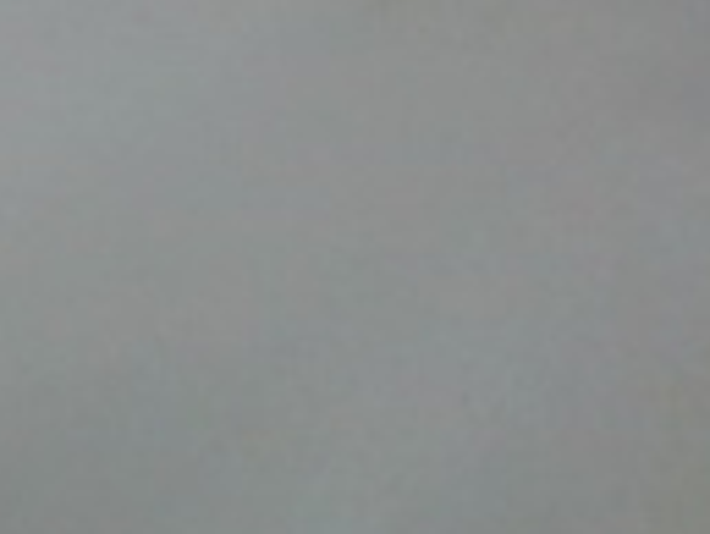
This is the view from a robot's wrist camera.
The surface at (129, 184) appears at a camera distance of 0.29 metres.
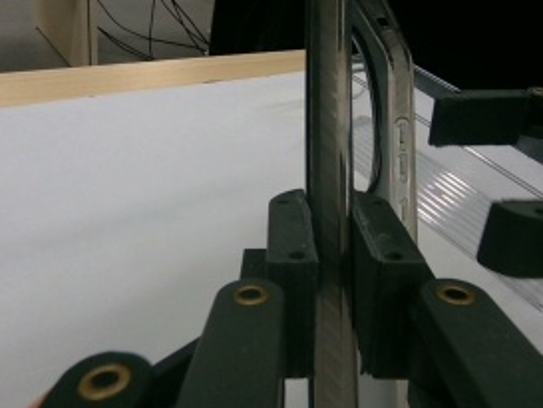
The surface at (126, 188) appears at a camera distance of 0.30 metres.
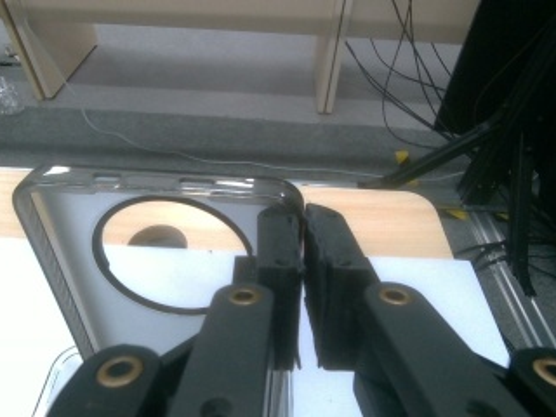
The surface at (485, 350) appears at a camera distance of 0.25 metres.
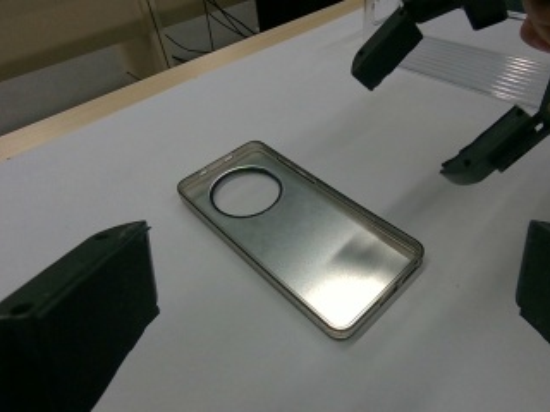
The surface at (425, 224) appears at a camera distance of 0.24 metres.
